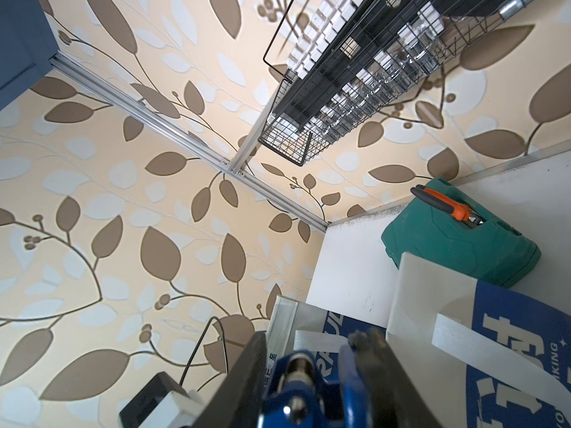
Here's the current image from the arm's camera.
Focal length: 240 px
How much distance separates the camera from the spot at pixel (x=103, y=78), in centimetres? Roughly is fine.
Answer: 75
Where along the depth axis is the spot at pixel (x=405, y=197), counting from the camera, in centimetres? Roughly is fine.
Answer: 63
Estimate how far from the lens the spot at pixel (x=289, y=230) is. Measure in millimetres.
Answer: 952
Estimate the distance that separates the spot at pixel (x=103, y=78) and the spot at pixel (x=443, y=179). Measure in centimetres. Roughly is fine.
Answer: 96
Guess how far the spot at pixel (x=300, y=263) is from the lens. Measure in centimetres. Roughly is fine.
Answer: 94
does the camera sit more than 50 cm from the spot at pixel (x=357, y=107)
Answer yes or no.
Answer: no
